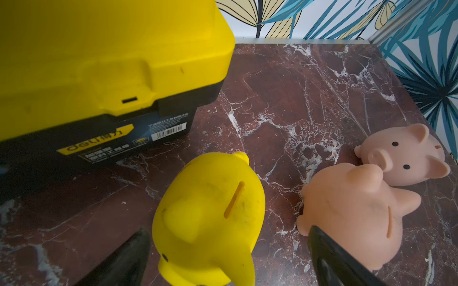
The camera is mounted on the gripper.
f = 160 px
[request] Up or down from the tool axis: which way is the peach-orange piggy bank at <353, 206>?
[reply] Down
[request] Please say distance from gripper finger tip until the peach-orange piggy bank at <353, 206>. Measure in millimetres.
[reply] Approximately 175 mm
